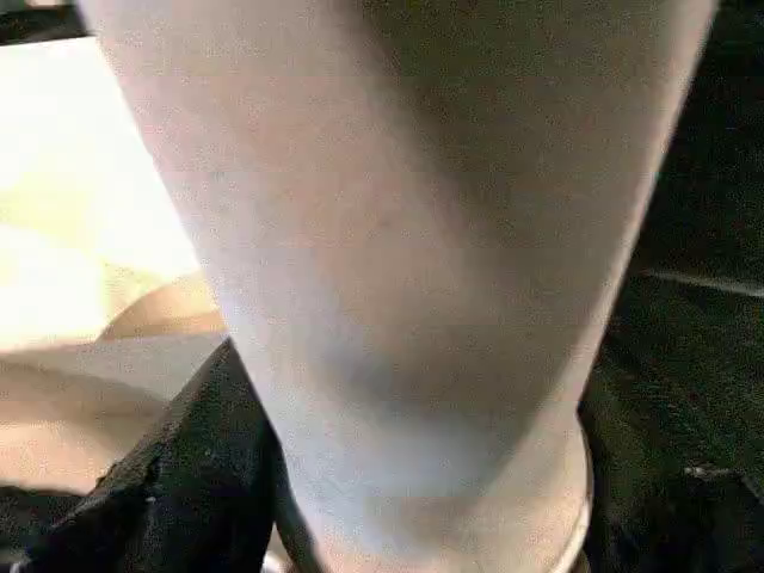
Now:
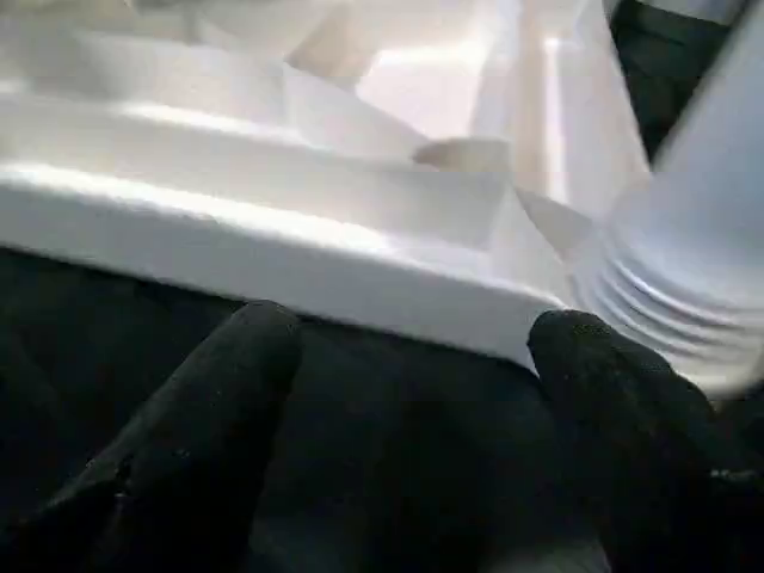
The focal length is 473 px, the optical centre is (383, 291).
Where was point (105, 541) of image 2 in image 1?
on the gripper
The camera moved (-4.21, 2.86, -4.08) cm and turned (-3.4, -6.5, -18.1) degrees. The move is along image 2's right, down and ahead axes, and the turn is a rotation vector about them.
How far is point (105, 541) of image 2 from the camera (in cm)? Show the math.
Match in image 1: it moves with the camera, so can't triangulate
Depth ≈ 5.1 cm
